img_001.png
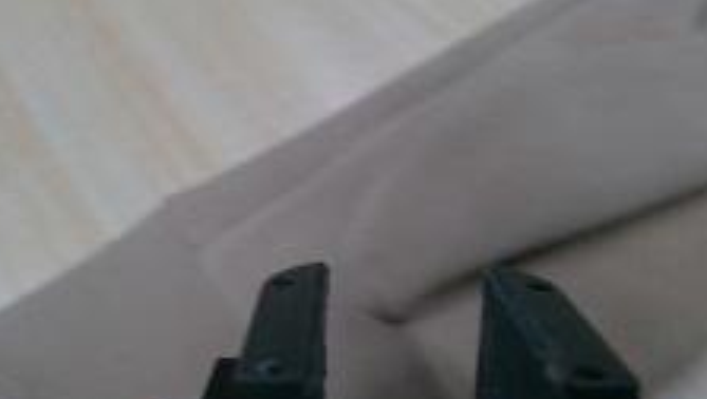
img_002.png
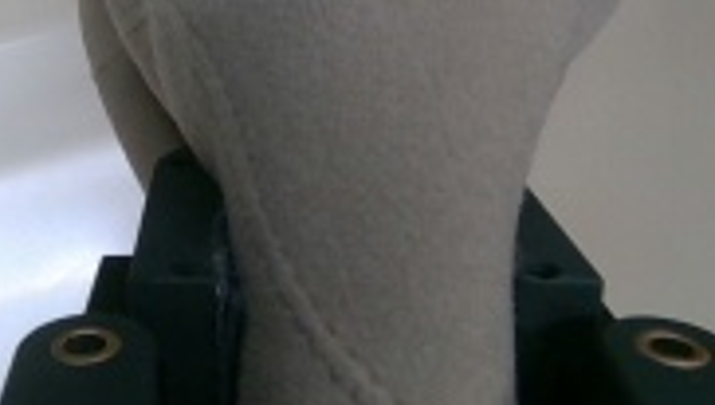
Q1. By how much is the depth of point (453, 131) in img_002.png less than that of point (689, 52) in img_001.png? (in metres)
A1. 0.049 m

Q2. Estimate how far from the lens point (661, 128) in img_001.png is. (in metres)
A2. ~0.123 m

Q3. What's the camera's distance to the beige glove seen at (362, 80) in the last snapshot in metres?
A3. ~0.086 m

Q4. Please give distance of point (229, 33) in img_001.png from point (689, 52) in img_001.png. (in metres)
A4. ~0.104 m

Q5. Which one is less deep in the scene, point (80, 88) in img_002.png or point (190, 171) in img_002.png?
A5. Point (190, 171) in img_002.png

